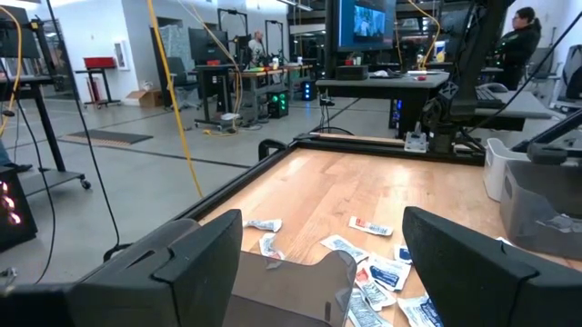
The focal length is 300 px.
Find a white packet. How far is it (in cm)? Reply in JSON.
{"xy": [336, 243], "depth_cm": 39.6}
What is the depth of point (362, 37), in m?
1.240
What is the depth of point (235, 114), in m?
4.461
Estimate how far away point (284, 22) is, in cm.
494.5
